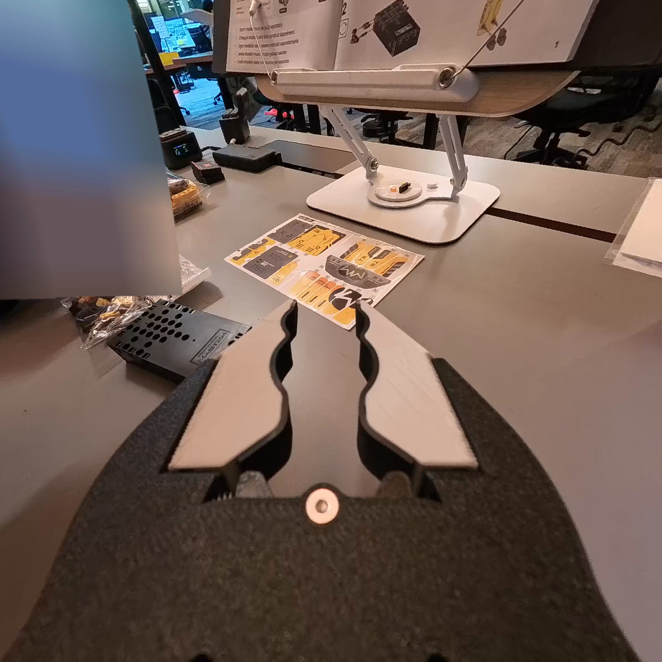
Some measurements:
The point at (335,20) appears at a camera distance of 24 cm.
The camera sees the point at (481,306) at a depth of 24 cm.
In this photo, of the point at (445,273) and the point at (571,316), the one closer to the camera is the point at (571,316).
